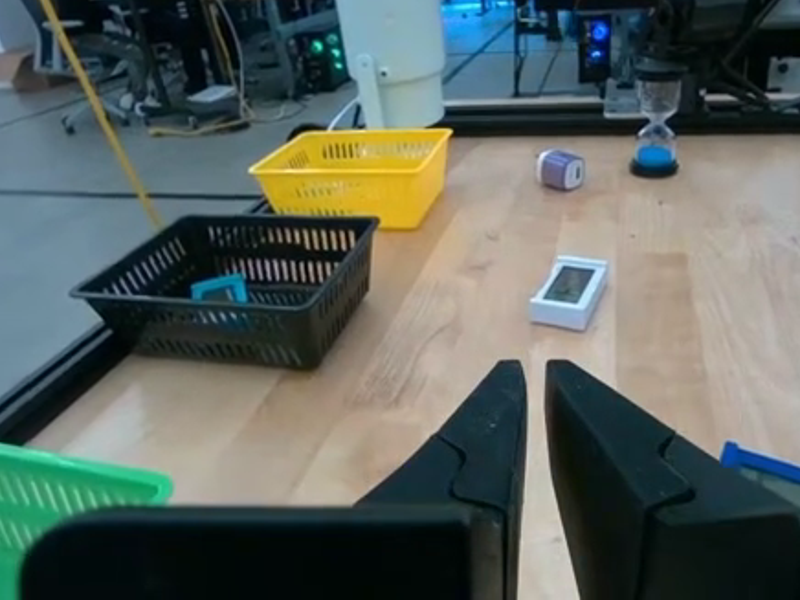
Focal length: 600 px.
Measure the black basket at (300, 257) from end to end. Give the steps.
Actual span ≈ 16.5 cm
Edges: (80, 284), (364, 294)
Span in pixels = √((364 - 80)² + (294 - 284)²) = 284 px
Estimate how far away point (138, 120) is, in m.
3.838
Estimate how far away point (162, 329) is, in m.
0.347
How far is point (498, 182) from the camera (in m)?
0.578
